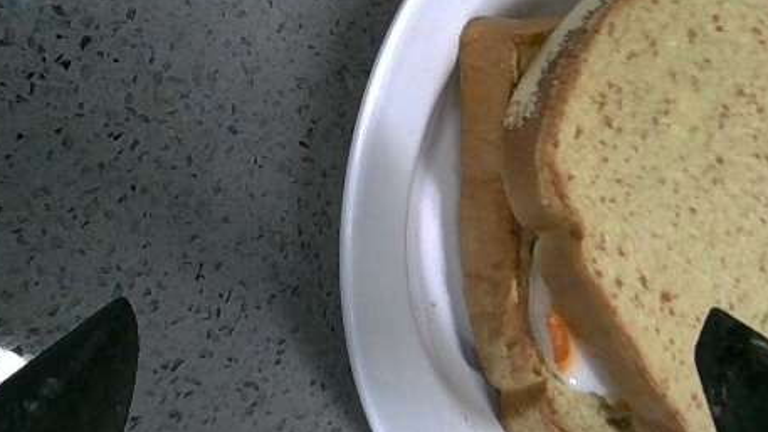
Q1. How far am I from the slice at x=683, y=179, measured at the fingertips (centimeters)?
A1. 9.6 centimetres

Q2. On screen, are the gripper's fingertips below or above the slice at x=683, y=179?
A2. below

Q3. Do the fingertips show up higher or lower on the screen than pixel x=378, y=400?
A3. higher

